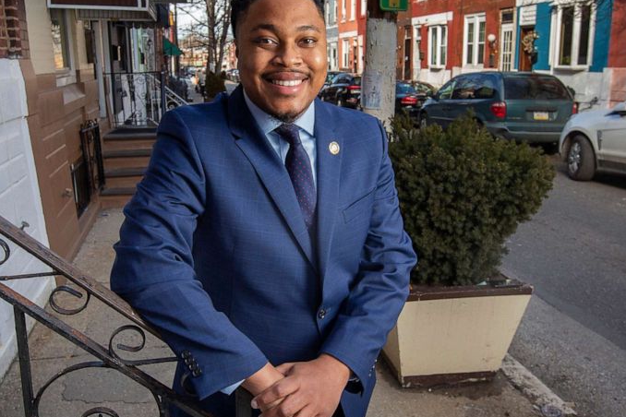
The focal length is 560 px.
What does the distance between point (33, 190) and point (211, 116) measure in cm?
340

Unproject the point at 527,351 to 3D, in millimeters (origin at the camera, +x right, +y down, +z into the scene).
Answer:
(1456, 965, 3938)

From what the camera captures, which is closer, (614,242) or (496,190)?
(496,190)

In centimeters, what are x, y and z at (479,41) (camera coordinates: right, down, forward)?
(717, -720, 2428)

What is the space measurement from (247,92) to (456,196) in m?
1.85

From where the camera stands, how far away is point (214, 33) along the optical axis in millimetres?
22185

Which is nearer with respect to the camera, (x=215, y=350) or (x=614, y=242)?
(x=215, y=350)

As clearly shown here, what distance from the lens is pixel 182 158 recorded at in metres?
1.42

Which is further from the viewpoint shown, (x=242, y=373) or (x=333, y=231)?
(x=333, y=231)

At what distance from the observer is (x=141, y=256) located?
4.25 feet

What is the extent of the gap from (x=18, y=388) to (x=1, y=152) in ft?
4.98

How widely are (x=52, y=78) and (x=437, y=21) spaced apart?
25279 mm

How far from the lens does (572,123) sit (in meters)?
9.36

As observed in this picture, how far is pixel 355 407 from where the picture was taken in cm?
166

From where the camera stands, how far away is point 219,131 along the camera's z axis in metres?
1.49

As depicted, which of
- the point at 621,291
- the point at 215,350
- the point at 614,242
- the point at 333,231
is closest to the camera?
the point at 215,350

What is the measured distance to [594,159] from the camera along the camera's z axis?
29.3ft

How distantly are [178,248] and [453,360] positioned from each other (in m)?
2.34

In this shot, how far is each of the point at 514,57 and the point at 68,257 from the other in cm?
2040

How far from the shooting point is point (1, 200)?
3.65m

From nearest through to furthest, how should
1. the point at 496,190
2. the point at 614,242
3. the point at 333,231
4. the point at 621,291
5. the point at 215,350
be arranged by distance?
the point at 215,350 → the point at 333,231 → the point at 496,190 → the point at 621,291 → the point at 614,242

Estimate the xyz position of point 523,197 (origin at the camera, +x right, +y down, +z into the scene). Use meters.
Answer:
(1.13, -0.06, 3.08)

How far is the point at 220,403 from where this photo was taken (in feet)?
5.35
